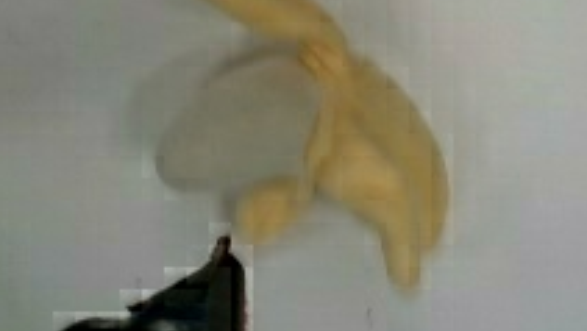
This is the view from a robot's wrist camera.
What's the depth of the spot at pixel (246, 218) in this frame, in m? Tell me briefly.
Looks like 0.318 m.
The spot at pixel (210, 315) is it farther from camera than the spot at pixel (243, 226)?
nope
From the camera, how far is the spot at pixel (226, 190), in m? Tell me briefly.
The camera is 0.317 m from the spot at pixel (226, 190).
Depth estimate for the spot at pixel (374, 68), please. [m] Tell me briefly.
Somewhere near 0.308 m.
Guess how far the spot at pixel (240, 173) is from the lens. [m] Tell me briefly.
0.316 m or so.
